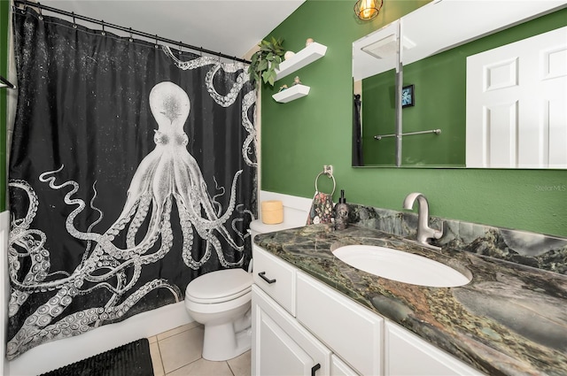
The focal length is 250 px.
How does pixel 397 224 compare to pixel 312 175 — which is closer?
pixel 397 224

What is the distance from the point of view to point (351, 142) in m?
1.45

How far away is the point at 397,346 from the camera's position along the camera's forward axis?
58 centimetres

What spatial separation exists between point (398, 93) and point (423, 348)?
109 centimetres

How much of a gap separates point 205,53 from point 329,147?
155 cm

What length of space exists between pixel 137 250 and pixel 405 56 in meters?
2.02

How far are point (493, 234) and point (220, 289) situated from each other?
144cm

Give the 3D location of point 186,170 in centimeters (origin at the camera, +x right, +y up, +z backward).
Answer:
(-74, 13, -191)

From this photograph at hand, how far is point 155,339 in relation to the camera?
1.83 m

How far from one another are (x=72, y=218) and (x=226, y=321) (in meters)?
1.17

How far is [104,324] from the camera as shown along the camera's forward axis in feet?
5.51

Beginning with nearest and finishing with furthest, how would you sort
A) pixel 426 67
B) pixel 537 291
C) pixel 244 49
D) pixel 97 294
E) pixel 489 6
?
pixel 537 291 < pixel 489 6 < pixel 426 67 < pixel 97 294 < pixel 244 49

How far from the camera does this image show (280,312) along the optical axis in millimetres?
998

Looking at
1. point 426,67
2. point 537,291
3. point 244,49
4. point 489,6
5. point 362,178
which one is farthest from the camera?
point 244,49

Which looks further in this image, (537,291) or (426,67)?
(426,67)

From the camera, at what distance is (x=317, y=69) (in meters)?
1.65

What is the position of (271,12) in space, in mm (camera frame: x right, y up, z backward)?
(-88, 1283, -1833)

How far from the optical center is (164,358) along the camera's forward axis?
5.39 ft

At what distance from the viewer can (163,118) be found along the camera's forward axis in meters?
1.83

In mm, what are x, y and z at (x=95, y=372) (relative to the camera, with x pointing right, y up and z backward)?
(-1133, -1114, -1508)

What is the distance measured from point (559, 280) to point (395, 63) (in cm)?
104

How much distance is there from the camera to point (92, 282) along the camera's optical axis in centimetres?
164

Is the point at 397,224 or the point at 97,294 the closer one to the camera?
the point at 397,224
